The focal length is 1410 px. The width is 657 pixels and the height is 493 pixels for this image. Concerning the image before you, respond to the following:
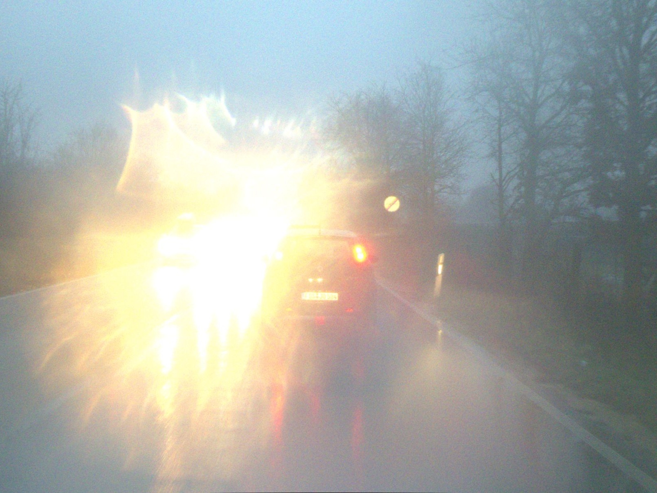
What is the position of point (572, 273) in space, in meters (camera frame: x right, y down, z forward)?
(6.18, 0.69, 35.69)

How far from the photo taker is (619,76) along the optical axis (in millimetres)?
28011

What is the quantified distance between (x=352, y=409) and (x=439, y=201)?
110ft

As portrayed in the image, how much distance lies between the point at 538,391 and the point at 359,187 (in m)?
38.8

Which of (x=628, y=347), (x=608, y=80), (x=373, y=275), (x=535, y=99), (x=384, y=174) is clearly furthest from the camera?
(x=384, y=174)

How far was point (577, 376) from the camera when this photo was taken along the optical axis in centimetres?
1389

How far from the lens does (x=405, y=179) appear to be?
52294 millimetres

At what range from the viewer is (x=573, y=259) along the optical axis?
35531 millimetres

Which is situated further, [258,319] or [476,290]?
[476,290]

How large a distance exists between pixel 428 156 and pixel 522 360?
36.0 m

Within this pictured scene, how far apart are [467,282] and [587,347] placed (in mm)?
12029

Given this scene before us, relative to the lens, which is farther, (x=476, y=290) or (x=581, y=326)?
(x=476, y=290)

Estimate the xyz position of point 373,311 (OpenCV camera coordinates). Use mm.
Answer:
(605, 874, 19156)

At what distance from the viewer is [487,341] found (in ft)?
64.8

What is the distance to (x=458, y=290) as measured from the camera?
29.2 m

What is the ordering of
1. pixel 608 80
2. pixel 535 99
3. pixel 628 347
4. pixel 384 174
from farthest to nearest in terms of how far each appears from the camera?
pixel 384 174
pixel 535 99
pixel 608 80
pixel 628 347

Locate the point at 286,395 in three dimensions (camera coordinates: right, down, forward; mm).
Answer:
(-577, 2014, 19183)

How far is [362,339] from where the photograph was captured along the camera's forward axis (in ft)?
63.1

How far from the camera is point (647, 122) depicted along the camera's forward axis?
91.4 feet

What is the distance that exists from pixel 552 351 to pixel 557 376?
2374mm

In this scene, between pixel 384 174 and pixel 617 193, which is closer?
pixel 617 193

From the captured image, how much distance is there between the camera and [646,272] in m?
28.1

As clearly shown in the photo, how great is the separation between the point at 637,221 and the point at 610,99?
2.49 m
